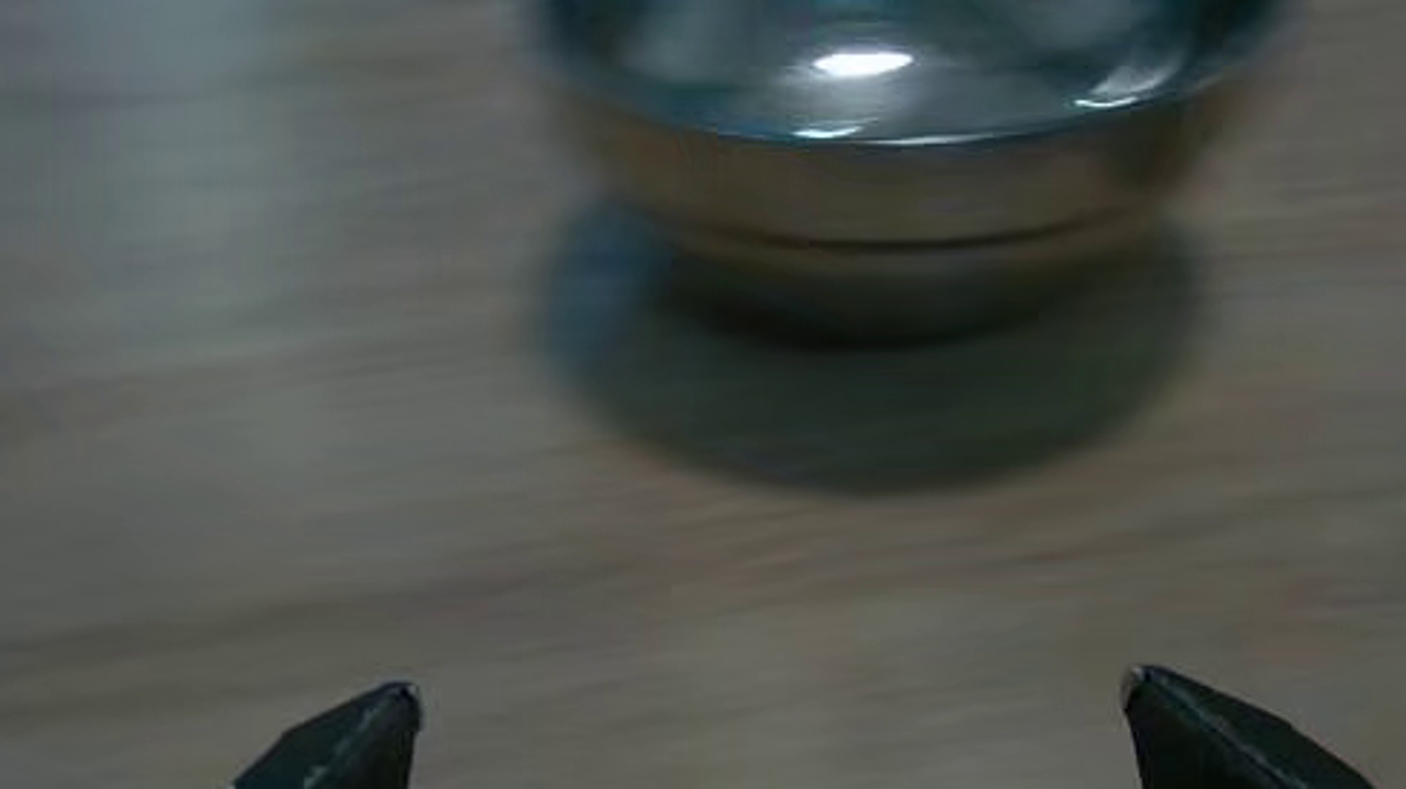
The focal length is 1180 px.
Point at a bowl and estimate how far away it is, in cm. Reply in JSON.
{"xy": [902, 41], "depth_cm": 27.9}
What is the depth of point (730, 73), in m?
0.273
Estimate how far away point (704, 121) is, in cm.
21.3
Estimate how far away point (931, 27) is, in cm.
27.9
